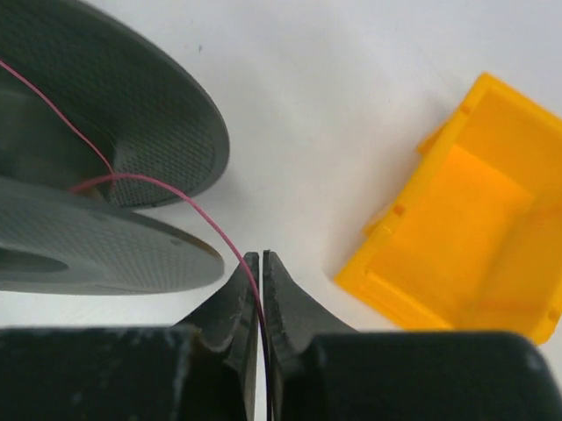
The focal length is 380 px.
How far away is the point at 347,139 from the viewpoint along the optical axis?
13.35 inches

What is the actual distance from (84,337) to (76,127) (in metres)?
0.150

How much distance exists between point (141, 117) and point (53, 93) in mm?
34

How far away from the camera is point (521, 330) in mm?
246

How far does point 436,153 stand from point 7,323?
34.6 centimetres

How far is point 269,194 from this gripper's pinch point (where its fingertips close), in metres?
0.178

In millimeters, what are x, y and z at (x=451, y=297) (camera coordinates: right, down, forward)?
(138, 71, 312)

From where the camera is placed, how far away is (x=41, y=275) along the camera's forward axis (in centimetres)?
15.4

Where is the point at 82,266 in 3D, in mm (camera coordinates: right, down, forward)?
(-72, 20, 134)

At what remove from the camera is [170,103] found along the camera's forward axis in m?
0.153

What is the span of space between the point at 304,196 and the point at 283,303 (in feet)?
0.780

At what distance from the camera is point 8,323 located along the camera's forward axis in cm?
28.8

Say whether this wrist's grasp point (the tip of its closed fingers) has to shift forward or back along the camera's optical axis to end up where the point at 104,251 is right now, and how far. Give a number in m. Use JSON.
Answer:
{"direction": "back", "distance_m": 0.029}

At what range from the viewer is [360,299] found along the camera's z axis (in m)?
0.282

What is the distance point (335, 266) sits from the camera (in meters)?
0.314

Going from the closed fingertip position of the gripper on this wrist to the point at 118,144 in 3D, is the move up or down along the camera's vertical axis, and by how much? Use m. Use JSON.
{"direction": "up", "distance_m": 0.051}

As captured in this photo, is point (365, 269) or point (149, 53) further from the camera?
point (365, 269)

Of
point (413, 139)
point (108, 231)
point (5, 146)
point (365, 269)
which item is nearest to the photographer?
point (108, 231)

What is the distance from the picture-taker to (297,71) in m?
0.351

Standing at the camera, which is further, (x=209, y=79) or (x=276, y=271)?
(x=209, y=79)

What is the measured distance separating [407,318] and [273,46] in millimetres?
263

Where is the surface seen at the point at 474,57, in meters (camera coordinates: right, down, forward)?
(0.183, -0.145, 0.366)

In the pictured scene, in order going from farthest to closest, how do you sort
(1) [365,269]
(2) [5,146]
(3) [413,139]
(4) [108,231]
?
(3) [413,139] > (1) [365,269] > (2) [5,146] > (4) [108,231]

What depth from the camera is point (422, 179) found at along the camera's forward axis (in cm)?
25.2

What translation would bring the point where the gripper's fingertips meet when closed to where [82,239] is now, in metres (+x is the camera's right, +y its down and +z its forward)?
(-0.051, -0.011, -0.039)

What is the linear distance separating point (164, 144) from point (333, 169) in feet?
0.598
